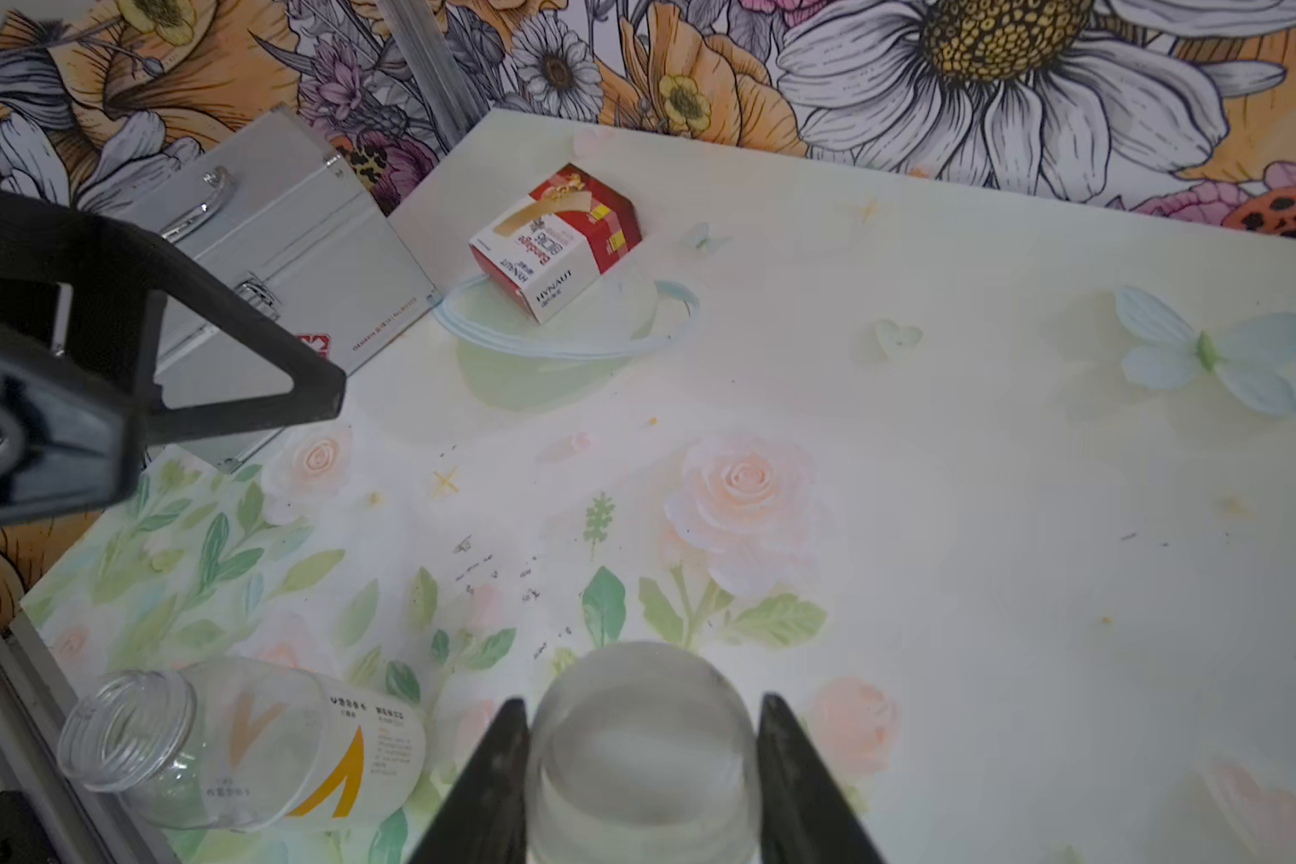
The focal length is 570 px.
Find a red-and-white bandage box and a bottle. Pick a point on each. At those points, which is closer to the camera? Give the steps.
Red-and-white bandage box: pixel (563, 235), depth ≈ 52.4 cm
Bottle: pixel (239, 744), depth ≈ 24.9 cm
Depths: 24.9 < 52.4
Closer: bottle
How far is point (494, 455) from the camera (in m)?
0.47
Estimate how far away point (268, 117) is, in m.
0.53
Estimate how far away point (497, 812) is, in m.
0.07
